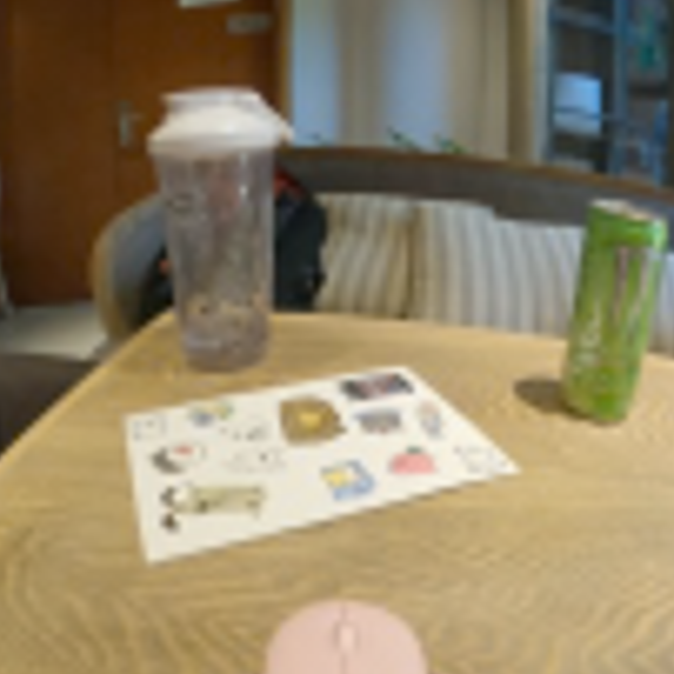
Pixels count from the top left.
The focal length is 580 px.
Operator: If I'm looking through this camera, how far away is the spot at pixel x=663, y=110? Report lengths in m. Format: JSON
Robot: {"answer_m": 2.313}
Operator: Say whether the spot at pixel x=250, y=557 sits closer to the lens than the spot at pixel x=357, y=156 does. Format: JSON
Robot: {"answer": true}
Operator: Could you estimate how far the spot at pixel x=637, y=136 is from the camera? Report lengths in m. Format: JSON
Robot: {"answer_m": 2.379}
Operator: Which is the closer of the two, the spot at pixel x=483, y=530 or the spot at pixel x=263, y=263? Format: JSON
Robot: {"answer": "spot at pixel x=483, y=530"}
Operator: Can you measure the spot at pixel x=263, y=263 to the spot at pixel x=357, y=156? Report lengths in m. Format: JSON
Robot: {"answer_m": 1.153}
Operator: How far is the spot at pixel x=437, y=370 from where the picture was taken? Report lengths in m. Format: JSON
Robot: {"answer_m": 0.462}
